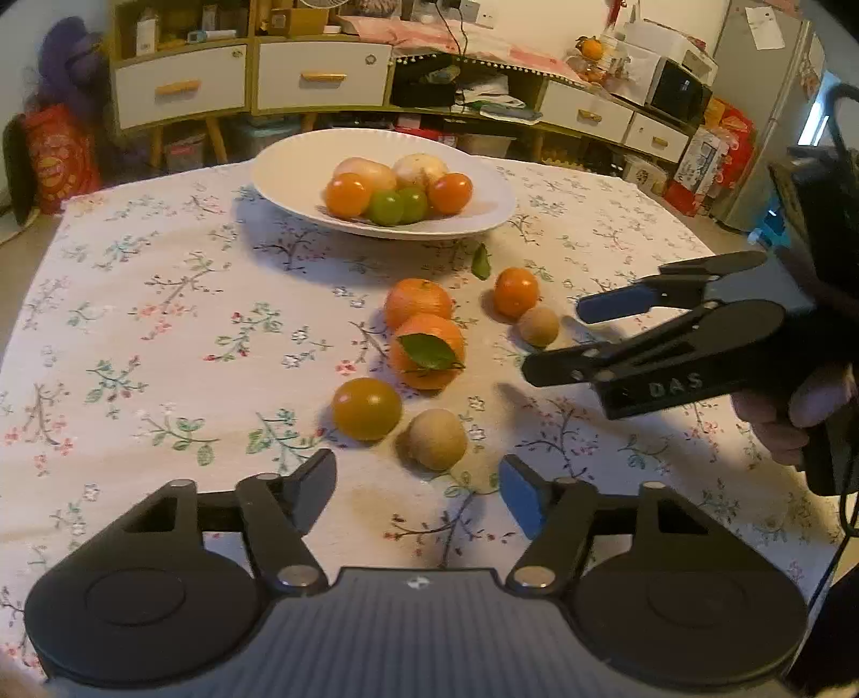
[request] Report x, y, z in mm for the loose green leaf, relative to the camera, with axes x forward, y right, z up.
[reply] (292, 48, 79)
